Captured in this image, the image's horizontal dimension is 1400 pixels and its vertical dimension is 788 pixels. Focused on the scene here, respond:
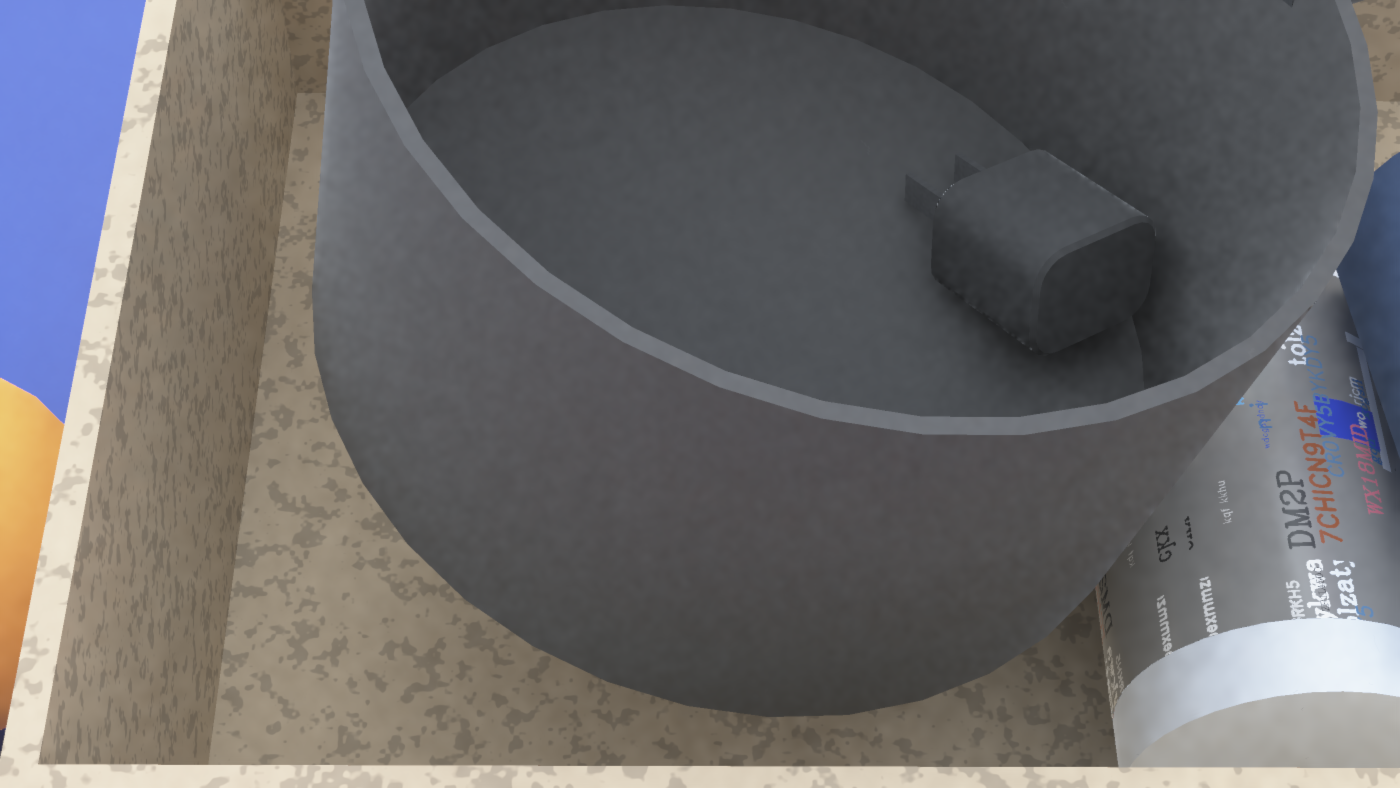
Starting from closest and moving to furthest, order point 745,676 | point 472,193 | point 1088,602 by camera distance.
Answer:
point 745,676 < point 472,193 < point 1088,602

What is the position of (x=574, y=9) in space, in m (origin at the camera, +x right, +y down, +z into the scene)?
(-0.026, -0.079, 0.480)

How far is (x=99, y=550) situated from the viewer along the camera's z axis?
14.97 inches

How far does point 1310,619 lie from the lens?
0.422 meters

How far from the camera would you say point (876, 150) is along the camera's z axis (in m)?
0.479

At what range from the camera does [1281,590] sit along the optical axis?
0.426 meters

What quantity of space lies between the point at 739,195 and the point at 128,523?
13.8 centimetres

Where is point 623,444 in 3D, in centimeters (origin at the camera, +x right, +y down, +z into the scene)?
(-1.1, 0.7, 34.5)

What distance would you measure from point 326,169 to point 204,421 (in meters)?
0.095

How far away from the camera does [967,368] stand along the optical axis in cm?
45.2

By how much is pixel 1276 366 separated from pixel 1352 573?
1.87 inches

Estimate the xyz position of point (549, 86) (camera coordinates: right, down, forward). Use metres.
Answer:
(-0.030, -0.062, 0.470)

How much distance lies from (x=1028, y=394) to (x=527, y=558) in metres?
0.117

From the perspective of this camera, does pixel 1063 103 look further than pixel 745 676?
Yes

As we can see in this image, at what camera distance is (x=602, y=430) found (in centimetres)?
34.5

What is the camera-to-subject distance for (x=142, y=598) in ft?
1.352

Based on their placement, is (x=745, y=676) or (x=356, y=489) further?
(x=356, y=489)

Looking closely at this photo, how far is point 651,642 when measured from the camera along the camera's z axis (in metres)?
0.388

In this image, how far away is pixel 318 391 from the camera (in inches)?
20.87

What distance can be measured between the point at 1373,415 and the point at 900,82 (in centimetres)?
11.8

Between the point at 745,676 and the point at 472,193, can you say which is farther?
the point at 472,193

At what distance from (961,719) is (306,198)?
20.4 centimetres

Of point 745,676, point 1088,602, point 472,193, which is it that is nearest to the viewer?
point 745,676
